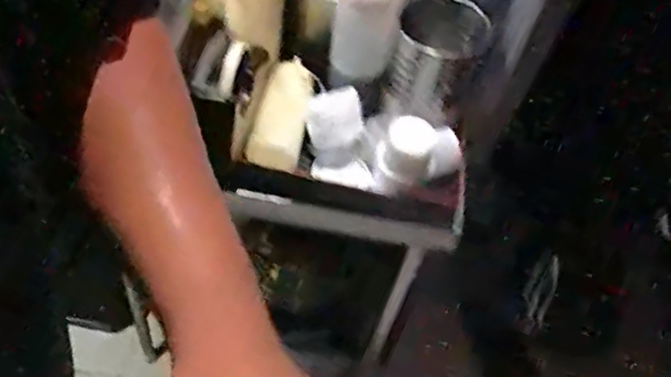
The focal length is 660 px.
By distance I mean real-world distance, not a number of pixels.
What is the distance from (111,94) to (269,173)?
47.1 cm

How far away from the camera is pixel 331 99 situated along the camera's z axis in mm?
870

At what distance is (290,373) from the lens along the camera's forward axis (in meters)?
0.362

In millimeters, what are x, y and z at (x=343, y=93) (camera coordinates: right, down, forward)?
(11, -125, 868)

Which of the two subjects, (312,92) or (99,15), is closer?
(99,15)

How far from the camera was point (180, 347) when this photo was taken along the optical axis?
1.206 ft

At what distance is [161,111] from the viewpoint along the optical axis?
40.1 centimetres

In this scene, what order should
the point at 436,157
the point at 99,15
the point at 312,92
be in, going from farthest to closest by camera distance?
the point at 312,92, the point at 436,157, the point at 99,15

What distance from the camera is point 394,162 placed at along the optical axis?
79.9 cm

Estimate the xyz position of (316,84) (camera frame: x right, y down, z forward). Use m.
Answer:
(-0.027, -0.145, 0.911)

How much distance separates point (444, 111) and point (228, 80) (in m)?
0.277

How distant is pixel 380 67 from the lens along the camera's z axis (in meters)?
0.832

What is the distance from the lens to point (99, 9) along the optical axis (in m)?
0.381

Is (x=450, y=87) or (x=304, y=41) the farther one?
(x=304, y=41)

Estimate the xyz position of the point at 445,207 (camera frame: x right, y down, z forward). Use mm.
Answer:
(137, 24, 815)

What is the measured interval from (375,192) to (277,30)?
266 millimetres

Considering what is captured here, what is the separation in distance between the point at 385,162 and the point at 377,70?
0.126 meters

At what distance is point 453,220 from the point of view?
0.829 meters

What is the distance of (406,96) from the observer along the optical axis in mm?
856

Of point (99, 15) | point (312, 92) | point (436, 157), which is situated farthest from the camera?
point (312, 92)

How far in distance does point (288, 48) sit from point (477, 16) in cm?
26.8

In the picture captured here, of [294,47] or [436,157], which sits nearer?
[436,157]

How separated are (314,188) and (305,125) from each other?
84 millimetres
